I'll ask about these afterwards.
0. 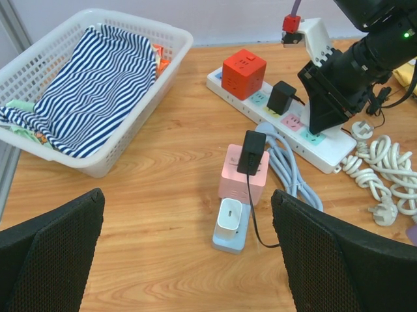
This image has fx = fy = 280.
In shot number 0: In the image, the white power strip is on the right.
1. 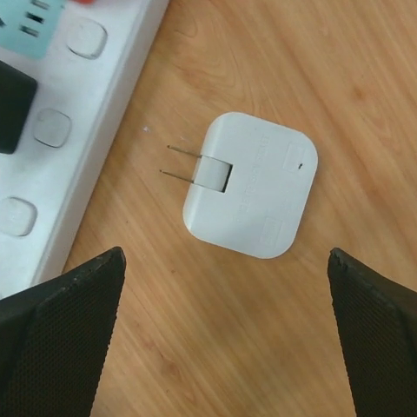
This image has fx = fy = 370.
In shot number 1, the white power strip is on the left.
